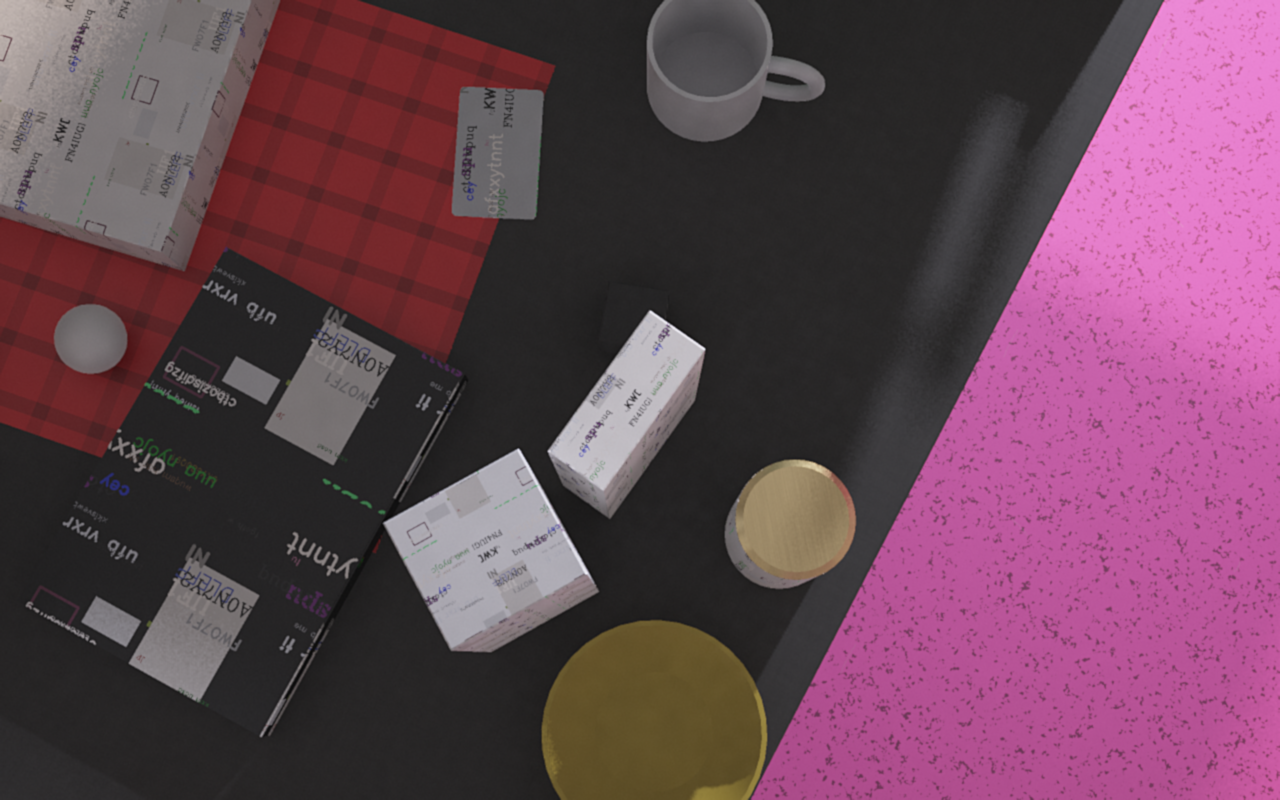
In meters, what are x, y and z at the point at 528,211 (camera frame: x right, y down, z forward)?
(-0.071, -0.120, 1.047)

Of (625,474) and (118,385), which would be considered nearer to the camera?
(625,474)

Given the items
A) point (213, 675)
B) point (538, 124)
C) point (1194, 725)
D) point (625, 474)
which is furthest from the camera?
point (1194, 725)

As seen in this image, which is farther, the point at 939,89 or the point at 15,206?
the point at 939,89

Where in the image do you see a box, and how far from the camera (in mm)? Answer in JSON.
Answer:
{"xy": [491, 556], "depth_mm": 799}

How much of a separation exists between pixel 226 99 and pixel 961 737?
986 mm

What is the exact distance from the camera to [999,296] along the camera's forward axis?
104.0cm

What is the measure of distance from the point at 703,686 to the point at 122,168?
0.474 meters

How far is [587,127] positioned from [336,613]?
0.346m

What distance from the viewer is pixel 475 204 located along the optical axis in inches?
41.26

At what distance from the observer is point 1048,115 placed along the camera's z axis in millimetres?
1059

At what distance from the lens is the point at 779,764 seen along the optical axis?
63.96 inches

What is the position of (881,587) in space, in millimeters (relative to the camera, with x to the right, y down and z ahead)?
(243, 189, 1652)

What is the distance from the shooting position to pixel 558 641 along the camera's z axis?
1007 mm

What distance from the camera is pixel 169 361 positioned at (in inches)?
39.73

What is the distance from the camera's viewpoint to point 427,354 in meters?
1.010

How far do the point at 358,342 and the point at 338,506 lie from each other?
10.2cm

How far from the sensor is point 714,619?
1009 millimetres
